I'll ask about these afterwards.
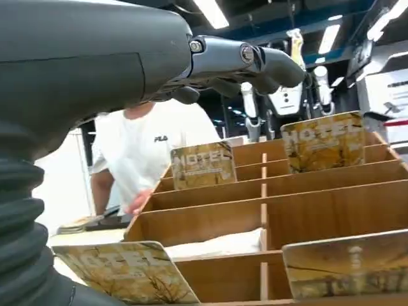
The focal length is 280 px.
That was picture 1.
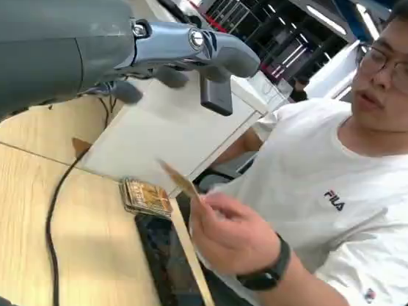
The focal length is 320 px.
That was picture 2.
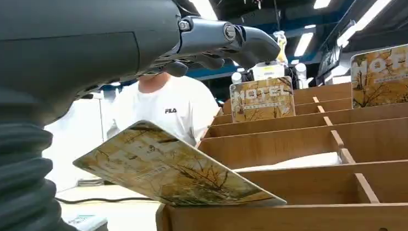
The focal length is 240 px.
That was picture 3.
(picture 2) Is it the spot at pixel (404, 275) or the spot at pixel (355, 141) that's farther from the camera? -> the spot at pixel (355, 141)
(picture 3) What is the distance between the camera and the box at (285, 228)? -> 4.0 in
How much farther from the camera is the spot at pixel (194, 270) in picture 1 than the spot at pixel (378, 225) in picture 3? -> 2.4 in
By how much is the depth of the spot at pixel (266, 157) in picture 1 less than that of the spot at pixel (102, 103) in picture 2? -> 15.6 in
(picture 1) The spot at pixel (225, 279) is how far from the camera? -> 5.9 in
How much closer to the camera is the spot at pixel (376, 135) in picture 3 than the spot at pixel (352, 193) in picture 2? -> 16.9 in
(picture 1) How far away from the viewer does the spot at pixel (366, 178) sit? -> 7.1 in
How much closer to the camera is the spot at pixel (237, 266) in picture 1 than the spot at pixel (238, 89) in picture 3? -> 2.3 in
